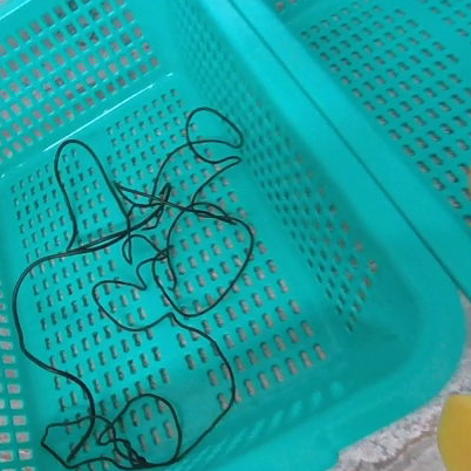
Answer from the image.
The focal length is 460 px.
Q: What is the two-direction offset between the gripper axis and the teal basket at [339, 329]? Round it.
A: Move the gripper 0.07 meters to the right and 0.08 meters down.
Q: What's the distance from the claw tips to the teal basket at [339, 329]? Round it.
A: The gap is 0.17 meters.
